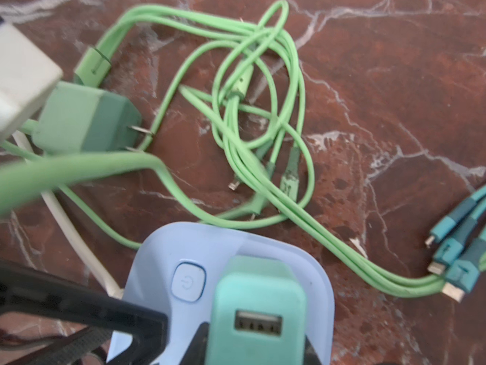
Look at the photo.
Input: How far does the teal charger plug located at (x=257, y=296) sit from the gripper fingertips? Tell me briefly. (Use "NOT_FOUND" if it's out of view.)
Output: The gap is 1.4 inches.
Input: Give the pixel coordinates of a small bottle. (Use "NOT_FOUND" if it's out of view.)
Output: NOT_FOUND
